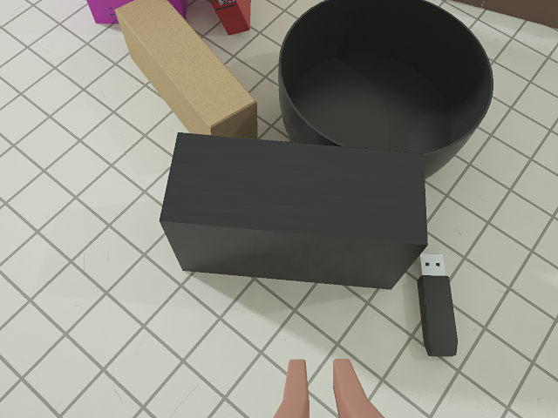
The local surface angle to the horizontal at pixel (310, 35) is 86°.
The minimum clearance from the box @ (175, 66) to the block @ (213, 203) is 2 cm.
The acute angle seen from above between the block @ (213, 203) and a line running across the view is 5°.
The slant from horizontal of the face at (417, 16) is 88°.
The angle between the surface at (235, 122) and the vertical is 0°.
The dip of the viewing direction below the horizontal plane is 64°.
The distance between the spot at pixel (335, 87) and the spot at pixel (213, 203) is 13 cm.
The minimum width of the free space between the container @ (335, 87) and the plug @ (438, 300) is 4 cm.
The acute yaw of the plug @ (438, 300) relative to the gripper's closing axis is 89°.
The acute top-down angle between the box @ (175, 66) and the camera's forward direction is 40°.
